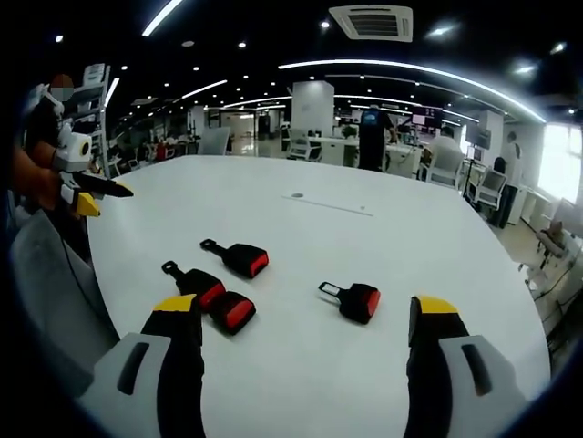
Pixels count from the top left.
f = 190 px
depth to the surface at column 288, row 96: 5623 mm.
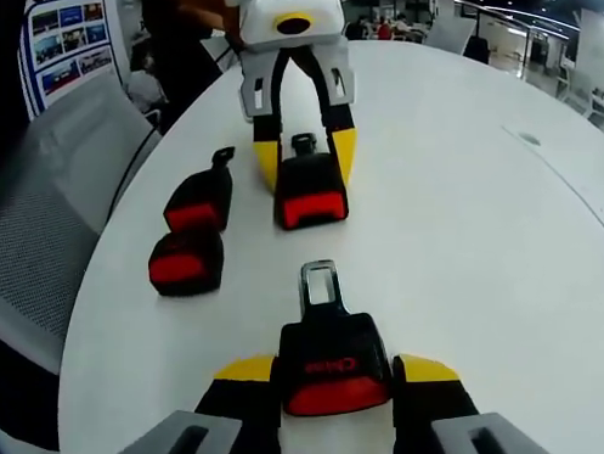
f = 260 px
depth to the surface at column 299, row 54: 200 mm.
